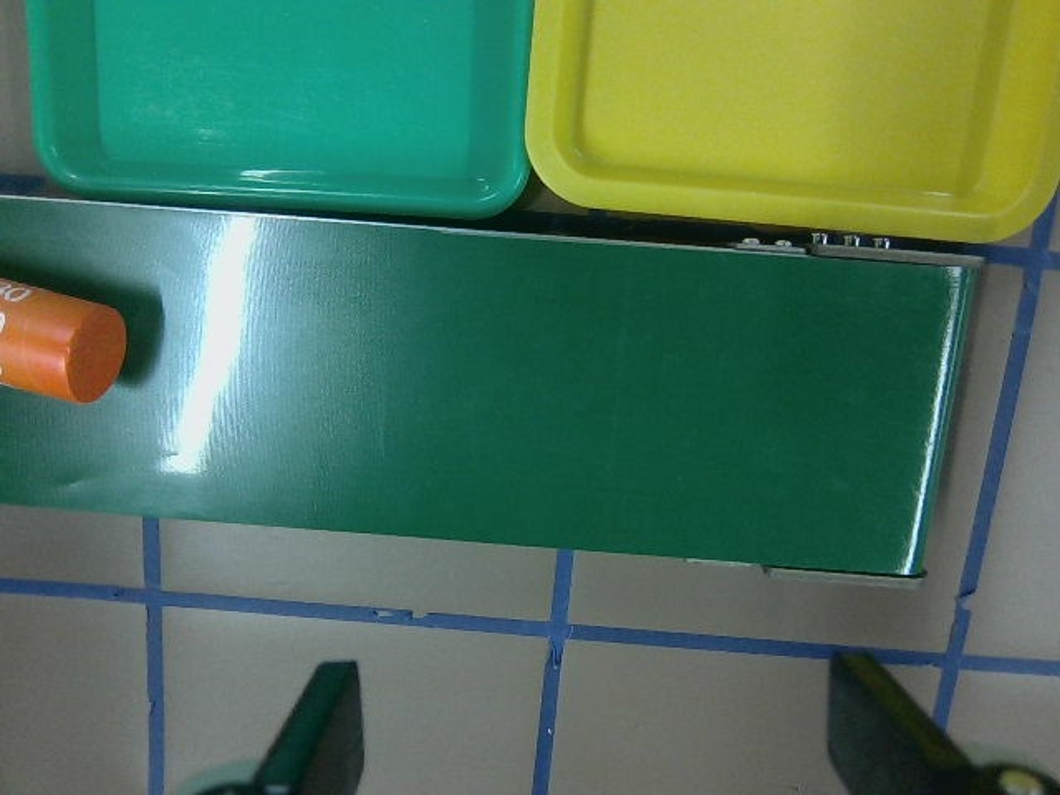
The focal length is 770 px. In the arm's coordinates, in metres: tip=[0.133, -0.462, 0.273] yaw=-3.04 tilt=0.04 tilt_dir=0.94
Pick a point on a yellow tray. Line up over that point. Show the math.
Yellow tray: at (896, 116)
Spot straight below the gripper: (571, 454)
Gap right in the picture ≈ 0.172 m
Gap up in the picture ≈ 0.163 m
Picture right, in the arm's axes = (cos(yaw), sin(yaw)) = (cos(-3.04), sin(-3.04)) = (-0.995, -0.101)
Picture up, in the arm's axes = (-sin(yaw), cos(yaw)) = (0.101, -0.995)
Move = gap right × picture right + gap up × picture up = 0.172 × (-0.995, -0.101) + 0.163 × (0.101, -0.995) = (-0.155, -0.180) m
Goal = tip + move = (0.133, -0.462) + (-0.155, -0.180) = (-0.022, -0.642) m
Distance to move = √((-0.155)² + (-0.180)²) = 0.238 m
Lined up before moving (within 0.02 m)? 0.238 ≥ 0.02, so no
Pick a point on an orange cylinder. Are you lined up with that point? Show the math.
Orange cylinder: at (60, 340)
Spot straight below the gripper: (571, 454)
Gap right in the picture ≈ -0.224 m
Gap up in the picture ≈ 0.063 m
Picture right, in the arm's axes = (cos(yaw), sin(yaw)) = (cos(-3.04), sin(-3.04)) = (-0.995, -0.101)
Picture up, in the arm's axes = (-sin(yaw), cos(yaw)) = (0.101, -0.995)
Move = gap right × picture right + gap up × picture up = -0.224 × (-0.995, -0.101) + 0.063 × (0.101, -0.995) = (0.229, -0.040) m
Goal = tip + move = (0.133, -0.462) + (0.229, -0.040) = (0.362, -0.502) m
Distance to move = √(0.229² + (-0.040)²) = 0.232 m
Lined up (within 0.02 m)? 0.232 ≥ 0.02, so no
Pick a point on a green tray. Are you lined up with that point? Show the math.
Green tray: at (373, 106)
Spot straight below the gripper: (571, 454)
Gap right in the picture ≈ -0.100 m
Gap up in the picture ≈ 0.177 m
Picture right, in the arm's axes = (cos(yaw), sin(yaw)) = (cos(-3.04), sin(-3.04)) = (-0.995, -0.101)
Picture up, in the arm's axes = (-sin(yaw), cos(yaw)) = (0.101, -0.995)
Move = gap right × picture right + gap up × picture up = -0.100 × (-0.995, -0.101) + 0.177 × (0.101, -0.995) = (0.117, -0.166) m
Goal = tip + move = (0.133, -0.462) + (0.117, -0.166) = (0.250, -0.628) m
Distance to move = √(0.117² + (-0.166)²) = 0.203 m
Lined up (within 0.02 m)? 0.203 ≥ 0.02, so no
